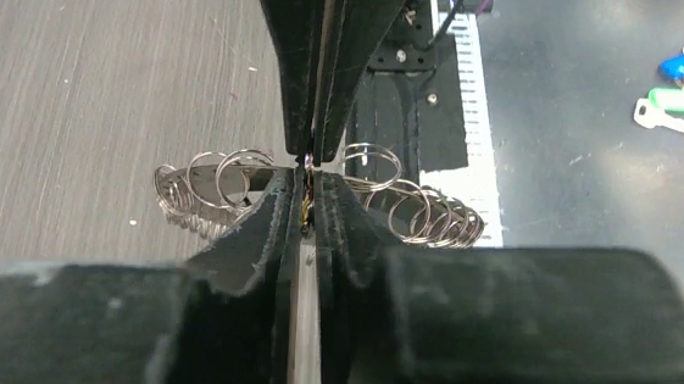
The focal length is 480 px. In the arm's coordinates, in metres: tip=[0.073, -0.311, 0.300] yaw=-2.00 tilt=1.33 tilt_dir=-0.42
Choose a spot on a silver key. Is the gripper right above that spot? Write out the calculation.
Silver key: at (649, 117)
Going straight down, the gripper lands at: (309, 179)
Error right in the picture ≈ 0.308 m
Error up in the picture ≈ 0.149 m
Picture right, in the arm's axes = (cos(yaw), sin(yaw)) = (cos(-2.00), sin(-2.00)) = (-0.416, -0.909)
Picture up, in the arm's axes = (-sin(yaw), cos(yaw)) = (0.909, -0.416)
Move = error right × picture right + error up × picture up = 0.308 × (-0.416, -0.909) + 0.149 × (0.909, -0.416) = (0.007, -0.342) m
Goal = tip + move = (0.073, -0.311) + (0.007, -0.342) = (0.080, -0.653) m
Distance to move = √(0.007² + (-0.342)²) = 0.342 m
Lined up (within 0.02 m)? 0.342 ≥ 0.02, so no
